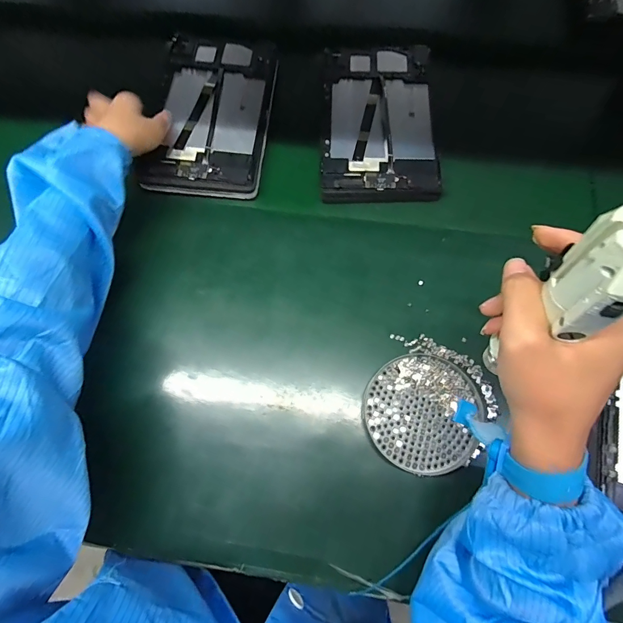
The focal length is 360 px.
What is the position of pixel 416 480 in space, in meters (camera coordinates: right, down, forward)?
(0.106, 0.171, 0.362)

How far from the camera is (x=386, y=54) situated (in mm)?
508

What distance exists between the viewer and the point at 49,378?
0.296 metres

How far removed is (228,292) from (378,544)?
0.309m

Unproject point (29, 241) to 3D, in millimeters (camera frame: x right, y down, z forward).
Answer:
(-238, -59, 302)

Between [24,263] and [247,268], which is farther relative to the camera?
[247,268]

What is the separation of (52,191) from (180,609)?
1.186 feet

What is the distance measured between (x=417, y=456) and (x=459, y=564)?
9.2cm

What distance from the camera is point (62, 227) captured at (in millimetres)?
321

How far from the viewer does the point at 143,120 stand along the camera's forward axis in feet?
1.349

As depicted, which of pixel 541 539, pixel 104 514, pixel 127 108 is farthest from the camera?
pixel 127 108

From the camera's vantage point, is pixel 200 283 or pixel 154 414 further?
pixel 200 283

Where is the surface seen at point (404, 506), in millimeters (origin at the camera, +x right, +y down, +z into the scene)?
(94, 195, 358)

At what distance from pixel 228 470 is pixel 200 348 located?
5.26 inches

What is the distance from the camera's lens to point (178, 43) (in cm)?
51.6

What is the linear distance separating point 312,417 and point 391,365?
10.1cm

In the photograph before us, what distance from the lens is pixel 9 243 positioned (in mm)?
295

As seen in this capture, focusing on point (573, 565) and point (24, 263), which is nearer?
point (573, 565)

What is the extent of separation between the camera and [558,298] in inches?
7.45

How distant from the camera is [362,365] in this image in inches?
15.61

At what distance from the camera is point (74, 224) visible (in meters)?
0.329

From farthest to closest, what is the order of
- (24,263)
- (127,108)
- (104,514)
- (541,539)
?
(127,108) > (104,514) > (24,263) > (541,539)

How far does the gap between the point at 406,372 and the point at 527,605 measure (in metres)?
0.195
